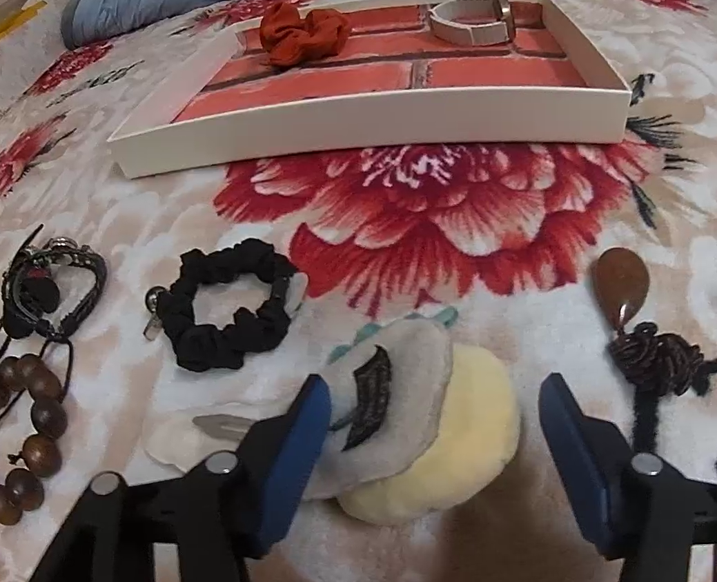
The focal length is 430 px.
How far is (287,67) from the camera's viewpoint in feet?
1.097

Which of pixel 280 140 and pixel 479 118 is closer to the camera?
pixel 479 118

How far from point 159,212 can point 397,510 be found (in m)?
0.219

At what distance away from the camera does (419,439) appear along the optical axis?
0.093 metres

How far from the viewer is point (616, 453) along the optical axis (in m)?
0.071

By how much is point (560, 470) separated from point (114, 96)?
0.582 meters

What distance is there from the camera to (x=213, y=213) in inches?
8.94

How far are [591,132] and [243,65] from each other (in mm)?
330

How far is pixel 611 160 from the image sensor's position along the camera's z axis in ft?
0.643

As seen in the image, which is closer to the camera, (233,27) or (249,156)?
(249,156)

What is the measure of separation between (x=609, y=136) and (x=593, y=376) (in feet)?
0.472

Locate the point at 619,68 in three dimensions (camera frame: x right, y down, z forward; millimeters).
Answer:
(201, -179, 257)

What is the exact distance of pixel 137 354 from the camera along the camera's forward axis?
177 millimetres

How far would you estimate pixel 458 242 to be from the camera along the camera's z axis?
0.179 m

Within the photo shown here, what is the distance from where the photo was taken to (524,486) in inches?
4.42

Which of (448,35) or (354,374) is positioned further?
(448,35)

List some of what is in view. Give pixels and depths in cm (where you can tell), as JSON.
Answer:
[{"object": "white tray", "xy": [377, 125], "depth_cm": 21.6}, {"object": "brown teardrop pendant", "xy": [628, 292], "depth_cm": 14.3}, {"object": "red scrunchie", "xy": [301, 32], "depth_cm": 32.2}, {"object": "silver bangle", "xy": [473, 19]}, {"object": "black scrunchie", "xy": [230, 303]}]

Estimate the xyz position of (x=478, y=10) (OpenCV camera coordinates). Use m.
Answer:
(0.099, -0.256, 0.315)
